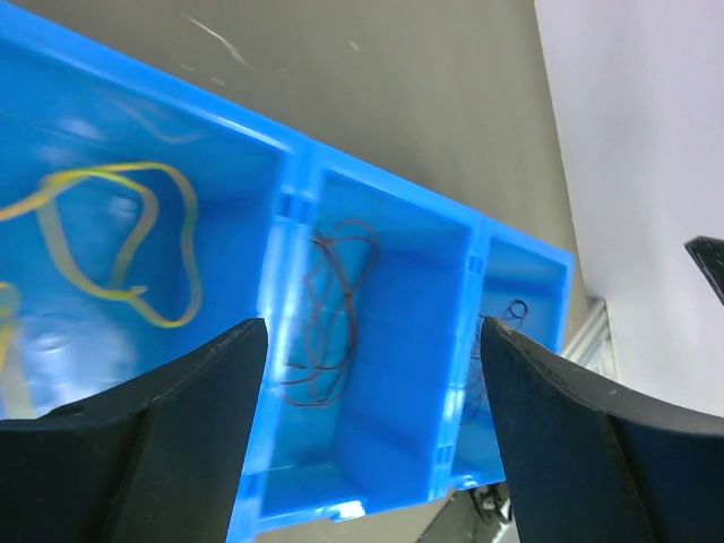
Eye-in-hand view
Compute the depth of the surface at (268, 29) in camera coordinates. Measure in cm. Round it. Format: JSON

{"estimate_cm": 32}

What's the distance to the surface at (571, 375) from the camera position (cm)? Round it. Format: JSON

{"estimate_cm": 9}

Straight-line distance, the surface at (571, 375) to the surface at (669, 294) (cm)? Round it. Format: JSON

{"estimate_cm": 68}

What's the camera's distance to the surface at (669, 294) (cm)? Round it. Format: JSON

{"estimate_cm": 64}

